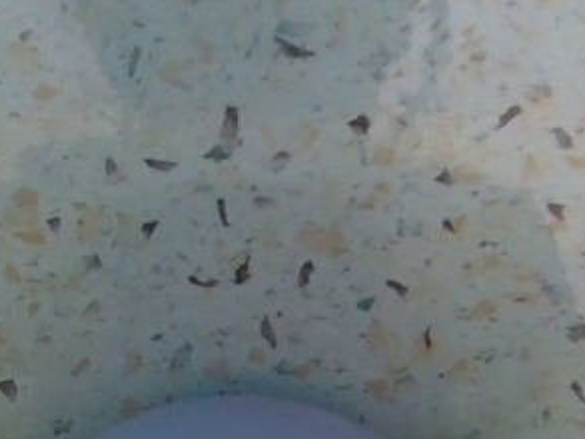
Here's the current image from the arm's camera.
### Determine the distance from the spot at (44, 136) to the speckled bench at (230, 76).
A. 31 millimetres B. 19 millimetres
B. 19 millimetres

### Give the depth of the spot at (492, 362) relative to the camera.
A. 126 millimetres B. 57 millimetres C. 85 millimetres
C. 85 millimetres

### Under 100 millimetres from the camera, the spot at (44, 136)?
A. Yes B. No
A. Yes

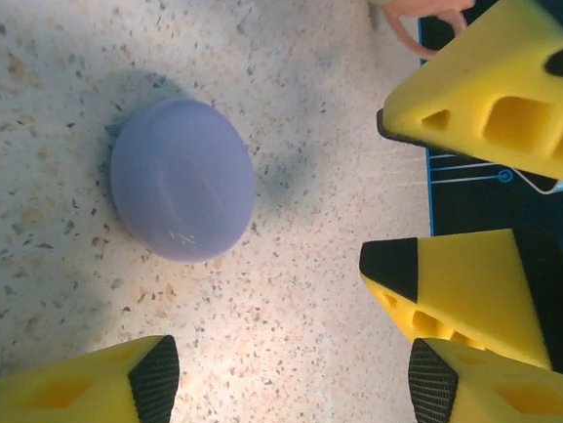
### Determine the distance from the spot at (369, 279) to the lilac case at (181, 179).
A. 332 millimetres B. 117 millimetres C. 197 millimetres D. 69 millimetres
D. 69 millimetres

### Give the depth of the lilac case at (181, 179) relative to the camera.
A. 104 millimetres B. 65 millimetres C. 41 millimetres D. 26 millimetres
A. 104 millimetres

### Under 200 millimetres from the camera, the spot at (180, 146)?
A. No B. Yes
B. Yes

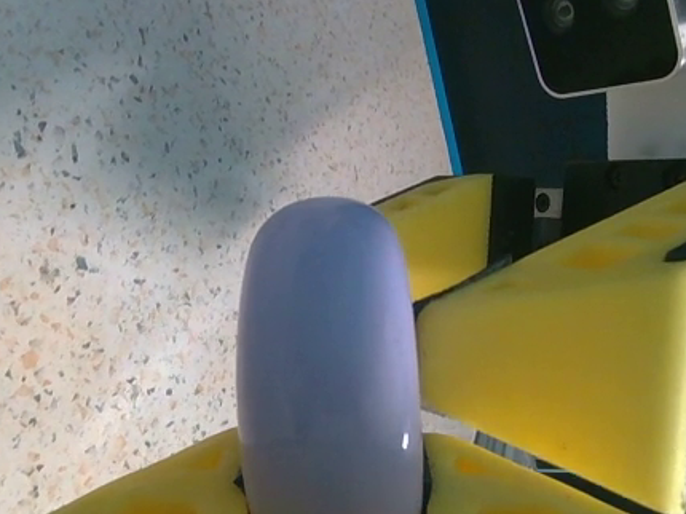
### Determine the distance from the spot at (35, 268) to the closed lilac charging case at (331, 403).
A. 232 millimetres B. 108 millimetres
B. 108 millimetres

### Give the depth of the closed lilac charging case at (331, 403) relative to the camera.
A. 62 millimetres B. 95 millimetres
A. 62 millimetres

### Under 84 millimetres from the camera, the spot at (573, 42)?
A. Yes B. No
B. No

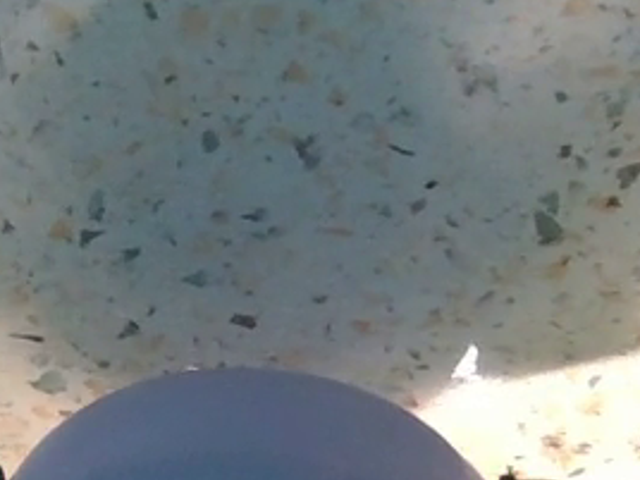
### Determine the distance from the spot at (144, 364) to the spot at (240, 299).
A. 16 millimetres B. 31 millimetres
A. 16 millimetres

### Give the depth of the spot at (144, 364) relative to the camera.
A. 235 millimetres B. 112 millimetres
B. 112 millimetres

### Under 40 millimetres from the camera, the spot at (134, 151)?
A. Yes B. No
B. No

